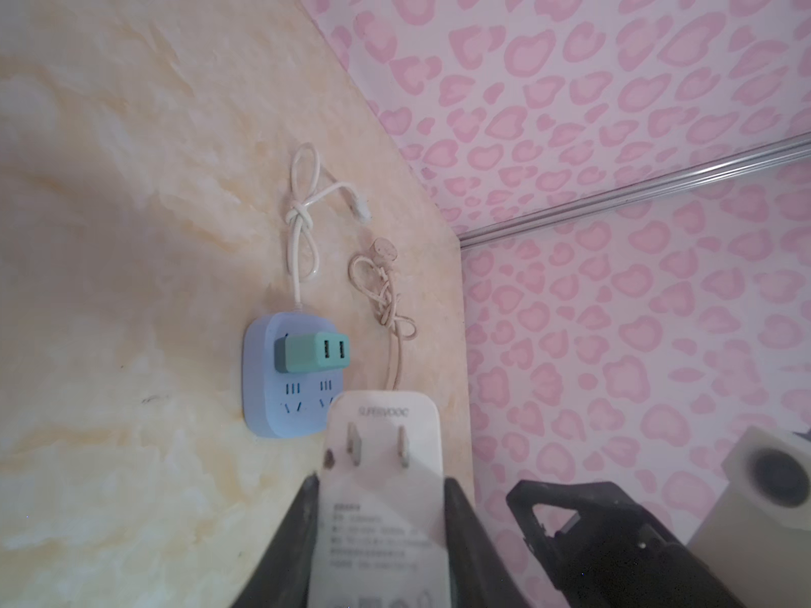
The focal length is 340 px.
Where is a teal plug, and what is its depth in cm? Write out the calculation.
Pixel: (318, 351)
Edge pixels: (278, 356), (349, 348)
Size in pixels = √((349 - 278)² + (356 - 348)²) = 71 px
Real size ≈ 5.5 cm
Distance = focal length · real size / size in pixels = 340 · 5.5 / 71 = 26.3 cm
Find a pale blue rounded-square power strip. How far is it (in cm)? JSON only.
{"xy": [285, 400], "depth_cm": 27.3}
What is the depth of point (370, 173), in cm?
52.7
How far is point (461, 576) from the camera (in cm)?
6.9
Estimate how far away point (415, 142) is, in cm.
65.5
